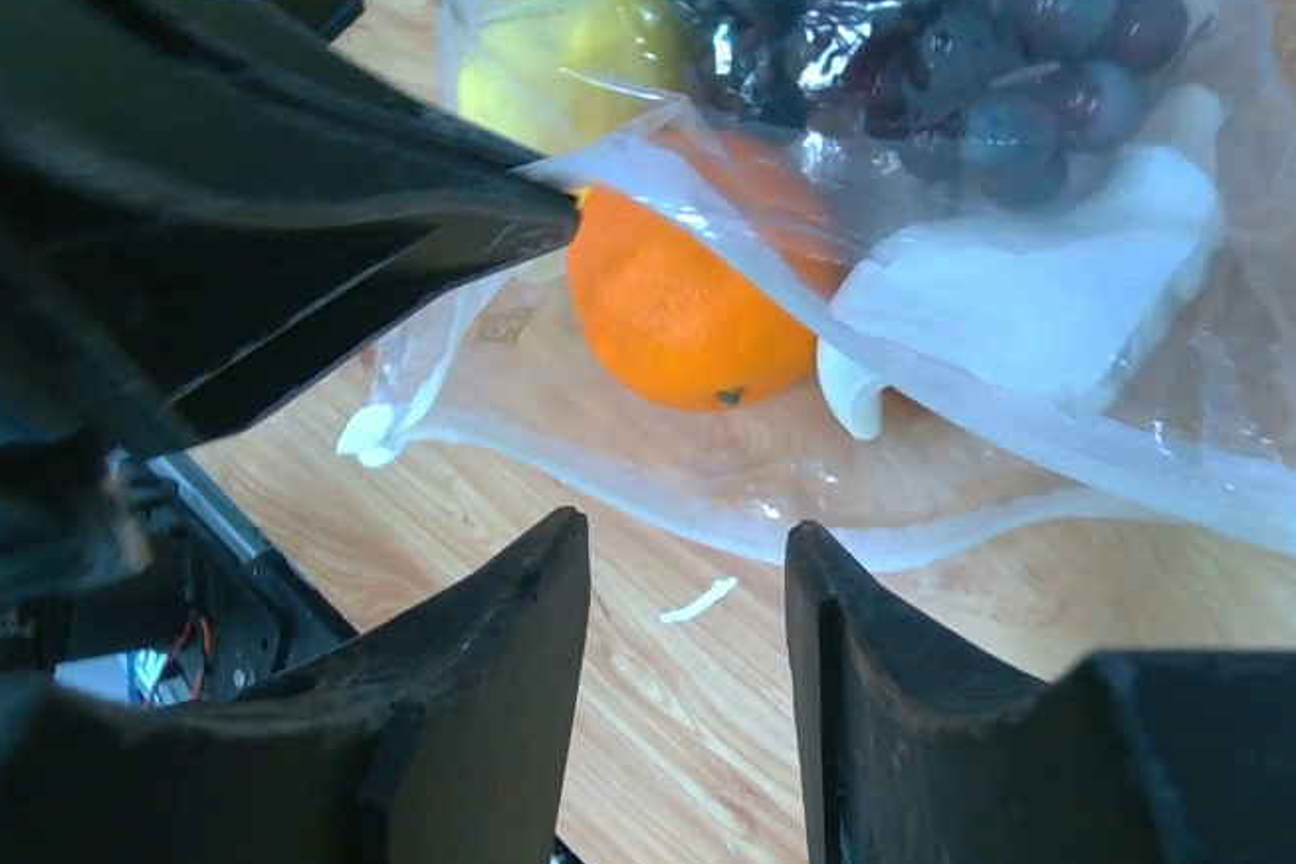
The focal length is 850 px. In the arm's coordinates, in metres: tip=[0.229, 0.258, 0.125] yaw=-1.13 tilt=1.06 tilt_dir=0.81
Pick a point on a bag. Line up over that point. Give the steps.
Bag: at (1027, 115)
Spot straight below the gripper: (913, 514)
Offset right in the picture ≈ 0.046 m
Offset up in the picture ≈ 0.086 m
Picture right, in the arm's axes = (cos(yaw), sin(yaw)) = (cos(-1.13), sin(-1.13)) = (0.427, -0.904)
Picture up, in the arm's axes = (-sin(yaw), cos(yaw)) = (0.904, 0.427)
Move = offset right · picture right + offset up · picture up = 0.046 · (0.427, -0.904) + 0.086 · (0.904, 0.427) = (0.097, -0.005) m
New position = tip + move = (0.229, 0.258) + (0.097, -0.005) = (0.326, 0.253) m
Distance to move = √(0.097² + (-0.005)²) = 0.097 m
Already lined up (within 0.02 m)? 0.097 ≥ 0.02, so no
